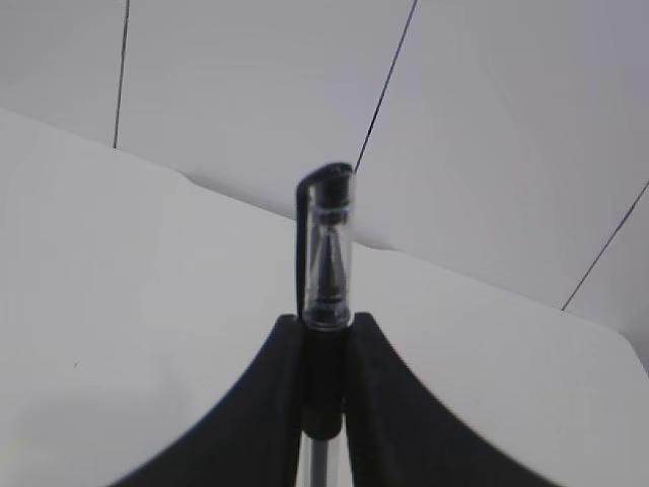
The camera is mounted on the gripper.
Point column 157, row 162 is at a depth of 84.8 centimetres.
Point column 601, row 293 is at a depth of 79.4 centimetres.
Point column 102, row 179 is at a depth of 75.9 centimetres.
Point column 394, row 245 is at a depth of 82.6 centimetres.
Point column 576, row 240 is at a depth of 75.8 centimetres.
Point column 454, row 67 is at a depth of 67.6 centimetres.
